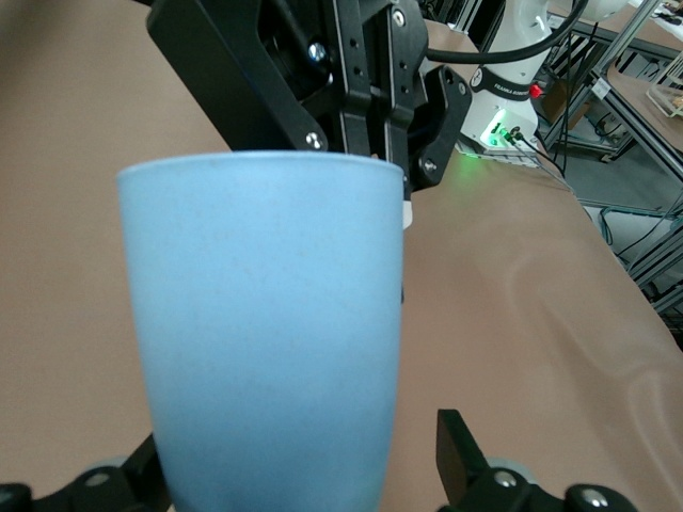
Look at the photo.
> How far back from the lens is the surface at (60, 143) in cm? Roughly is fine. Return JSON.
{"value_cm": 60}
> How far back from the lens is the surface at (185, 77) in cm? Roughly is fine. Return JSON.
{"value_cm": 14}
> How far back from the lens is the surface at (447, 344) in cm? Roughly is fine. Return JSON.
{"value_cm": 57}
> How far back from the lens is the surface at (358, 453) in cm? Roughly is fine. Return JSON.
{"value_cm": 11}
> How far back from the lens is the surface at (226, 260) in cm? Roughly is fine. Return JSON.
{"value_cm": 9}
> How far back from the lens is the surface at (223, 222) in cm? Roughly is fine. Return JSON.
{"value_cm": 9}
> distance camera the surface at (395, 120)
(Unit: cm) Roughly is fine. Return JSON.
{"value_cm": 17}
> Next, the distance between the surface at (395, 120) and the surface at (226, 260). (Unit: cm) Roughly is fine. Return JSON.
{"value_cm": 11}
